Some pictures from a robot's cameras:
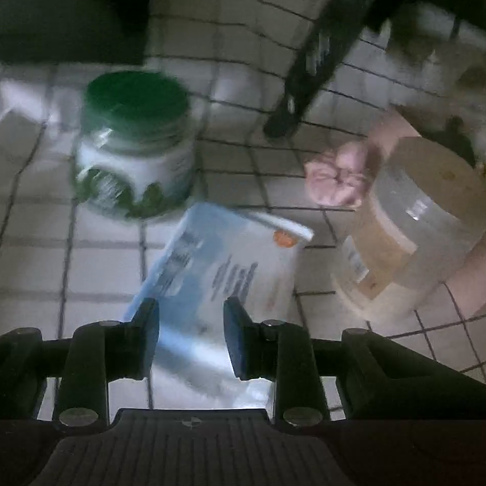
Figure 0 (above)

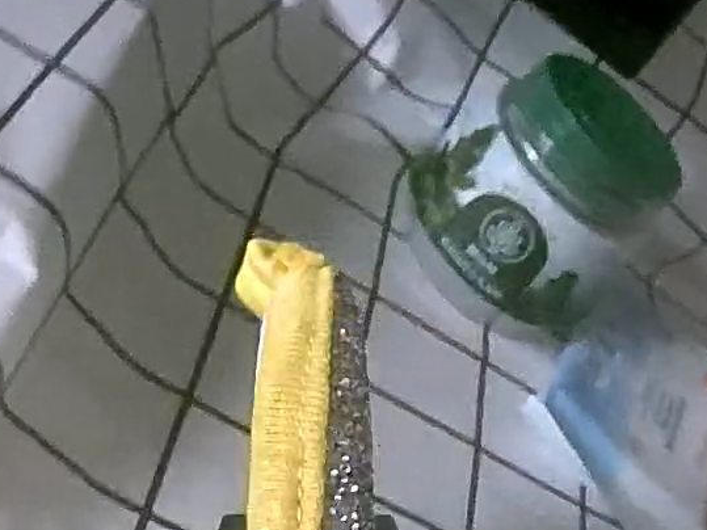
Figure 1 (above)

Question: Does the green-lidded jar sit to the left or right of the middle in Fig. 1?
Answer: right

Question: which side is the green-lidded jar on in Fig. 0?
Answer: left

